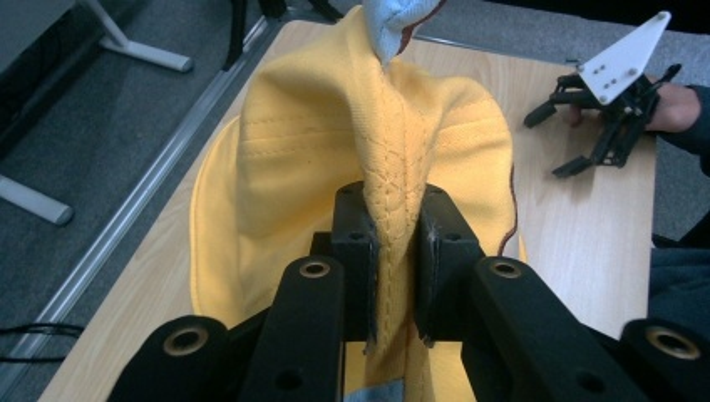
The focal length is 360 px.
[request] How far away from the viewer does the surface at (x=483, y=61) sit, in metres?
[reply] Around 0.58 metres
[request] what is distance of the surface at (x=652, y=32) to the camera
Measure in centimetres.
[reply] Around 35 centimetres
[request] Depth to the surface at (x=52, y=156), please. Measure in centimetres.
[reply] Around 137 centimetres
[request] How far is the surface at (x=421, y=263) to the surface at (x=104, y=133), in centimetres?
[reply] Around 166 centimetres
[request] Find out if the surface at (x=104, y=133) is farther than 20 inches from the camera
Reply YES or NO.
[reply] YES
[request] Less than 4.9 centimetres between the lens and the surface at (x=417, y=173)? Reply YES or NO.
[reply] NO
